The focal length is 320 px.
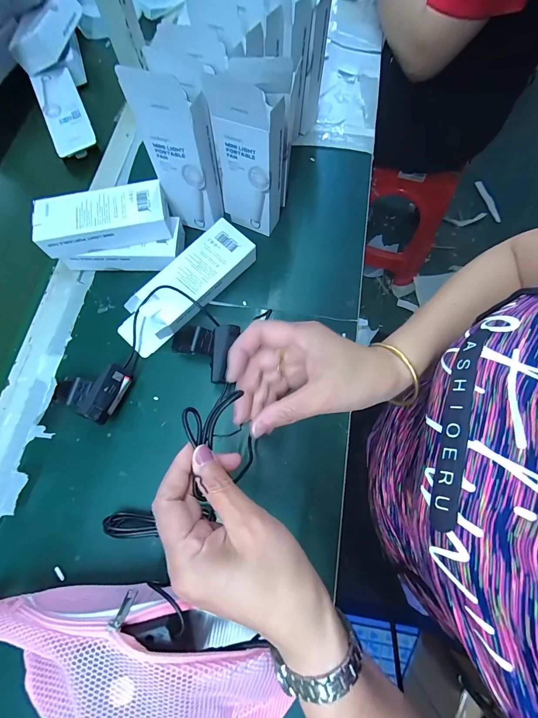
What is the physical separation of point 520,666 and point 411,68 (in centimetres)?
84.1

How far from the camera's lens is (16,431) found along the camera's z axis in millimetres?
399

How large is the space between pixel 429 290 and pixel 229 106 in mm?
1183

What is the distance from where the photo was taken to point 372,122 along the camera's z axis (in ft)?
1.81

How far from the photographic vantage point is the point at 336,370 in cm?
25.2

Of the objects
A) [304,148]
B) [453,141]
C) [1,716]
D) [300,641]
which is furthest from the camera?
[453,141]

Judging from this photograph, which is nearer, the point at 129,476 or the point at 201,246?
the point at 129,476

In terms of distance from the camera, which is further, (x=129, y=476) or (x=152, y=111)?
(x=129, y=476)

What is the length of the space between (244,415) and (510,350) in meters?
0.19

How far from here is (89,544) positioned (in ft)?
1.17

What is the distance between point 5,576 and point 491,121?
121.8 cm

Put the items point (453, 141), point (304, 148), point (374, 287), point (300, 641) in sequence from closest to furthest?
1. point (300, 641)
2. point (304, 148)
3. point (453, 141)
4. point (374, 287)

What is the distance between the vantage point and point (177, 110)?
32.1cm

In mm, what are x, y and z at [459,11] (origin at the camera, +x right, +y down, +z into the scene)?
(294, -534, 492)

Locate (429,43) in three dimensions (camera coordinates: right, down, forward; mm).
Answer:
(276, -542, 549)

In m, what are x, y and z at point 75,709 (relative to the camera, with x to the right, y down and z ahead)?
(-0.150, 0.271, 0.248)

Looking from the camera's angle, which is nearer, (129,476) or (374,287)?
(129,476)

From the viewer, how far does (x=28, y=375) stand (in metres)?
0.42

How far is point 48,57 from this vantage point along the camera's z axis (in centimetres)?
52.9

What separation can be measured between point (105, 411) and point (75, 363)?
4.33 inches

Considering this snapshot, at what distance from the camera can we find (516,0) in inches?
18.92

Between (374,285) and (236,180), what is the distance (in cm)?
99.1

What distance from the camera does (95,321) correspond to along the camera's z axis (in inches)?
17.58
